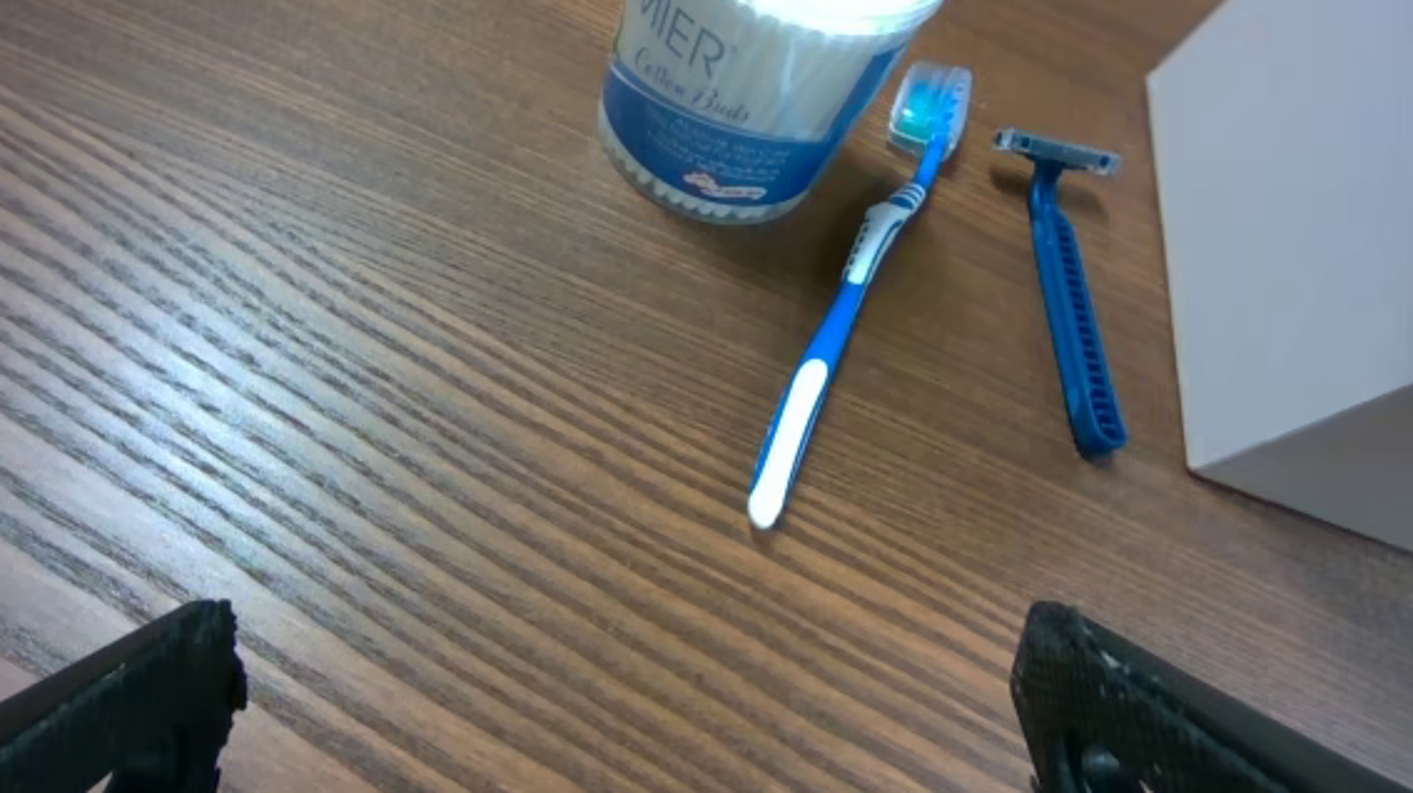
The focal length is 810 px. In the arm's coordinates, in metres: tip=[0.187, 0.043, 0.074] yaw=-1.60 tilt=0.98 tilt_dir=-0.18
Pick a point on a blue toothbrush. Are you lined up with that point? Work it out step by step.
Blue toothbrush: at (933, 96)
Where the gripper would land, going straight down: (535, 712)
Error right in the image ≈ 0.122 m
Error up in the image ≈ 0.198 m
Image right, in the arm's axes = (cos(yaw), sin(yaw)) = (cos(-1.60), sin(-1.60)) = (-0.029, -1.000)
Image up, in the arm's axes = (-sin(yaw), cos(yaw)) = (1.000, -0.029)
Move = error right × image right + error up × image up = 0.122 × (-0.029, -1.000) + 0.198 × (1.000, -0.029) = (0.194, -0.128) m
Goal = tip + move = (0.187, 0.043) + (0.194, -0.128) = (0.381, -0.085) m
Distance to move = √(0.194² + (-0.128)²) = 0.232 m
Lined up (within 0.02 m)? 0.232 ≥ 0.02, so no
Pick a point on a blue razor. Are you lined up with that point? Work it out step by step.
Blue razor: at (1060, 155)
Where the gripper would land, going straight down: (535, 712)
Error right in the image ≈ 0.164 m
Error up in the image ≈ 0.176 m
Image right, in the arm's axes = (cos(yaw), sin(yaw)) = (cos(-1.60), sin(-1.60)) = (-0.029, -1.000)
Image up, in the arm's axes = (-sin(yaw), cos(yaw)) = (1.000, -0.029)
Move = error right × image right + error up × image up = 0.164 × (-0.029, -1.000) + 0.176 × (1.000, -0.029) = (0.171, -0.169) m
Goal = tip + move = (0.187, 0.043) + (0.171, -0.169) = (0.358, -0.126) m
Distance to move = √(0.171² + (-0.169)²) = 0.240 m
Lined up (within 0.02 m)? 0.240 ≥ 0.02, so no
